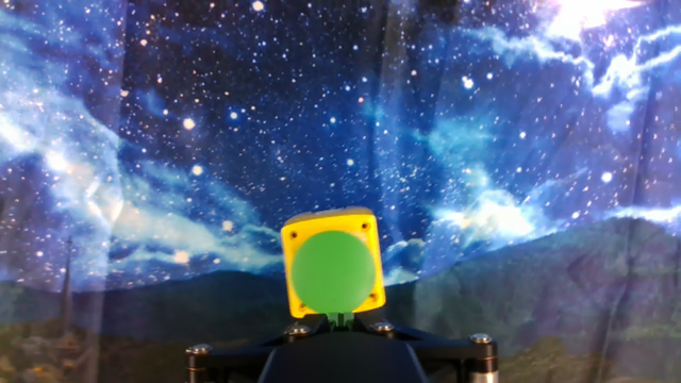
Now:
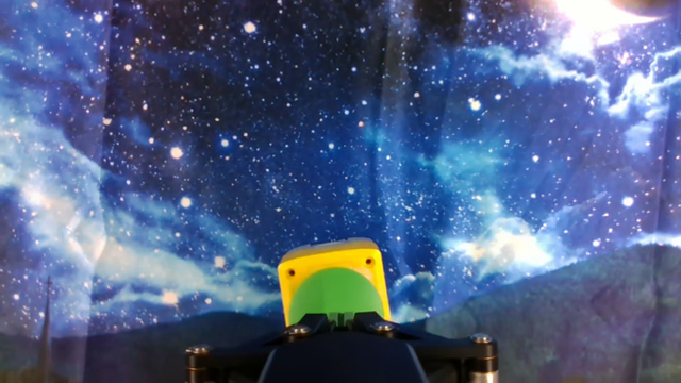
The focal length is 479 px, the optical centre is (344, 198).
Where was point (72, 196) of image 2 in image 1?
[92, 162]
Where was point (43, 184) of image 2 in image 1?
[64, 151]
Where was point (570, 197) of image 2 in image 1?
[554, 171]
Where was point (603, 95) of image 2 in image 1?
[588, 75]
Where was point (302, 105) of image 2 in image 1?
[306, 81]
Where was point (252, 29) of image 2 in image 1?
[260, 7]
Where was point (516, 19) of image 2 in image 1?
[509, 2]
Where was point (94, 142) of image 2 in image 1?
[112, 112]
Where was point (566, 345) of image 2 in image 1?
[544, 307]
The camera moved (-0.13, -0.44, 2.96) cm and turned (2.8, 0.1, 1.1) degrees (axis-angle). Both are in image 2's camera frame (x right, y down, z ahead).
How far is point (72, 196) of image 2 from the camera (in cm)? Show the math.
Same point in image 1: (92, 162)
Lens distortion: small
Without the rotation = (92, 162) rotated by (-2.8, -0.1, -1.1) degrees = (91, 190)
Parallax in x = 91 - 72 = 19 px
Pixels from centre = 91 - 344 = -253 px
Depth = (focal length · move right - pixels from centre · move ahead) / parallax = (479 · (-0.13) - (-253) · 2.96) / 19 = (-62.27 - (-748.88)) / 19 = 686.61 / 19 = 36.1 cm
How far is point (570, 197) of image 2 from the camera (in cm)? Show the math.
Same point in image 1: (554, 171)
Lens distortion: small
Without the rotation = (554, 171) rotated by (-2.8, -0.1, -1.1) degrees = (552, 190)
Parallax in x = 552 - 570 = -18 px
Pixels from centre = 552 - 344 = 208 px
Depth = (focal length · move right - pixels from centre · move ahead) / parallax = (479 · (-0.13) - 208 · 2.96) / (-18) = (-62.27 - 615.68) / (-18) = -677.95 / (-18) = 37.7 cm
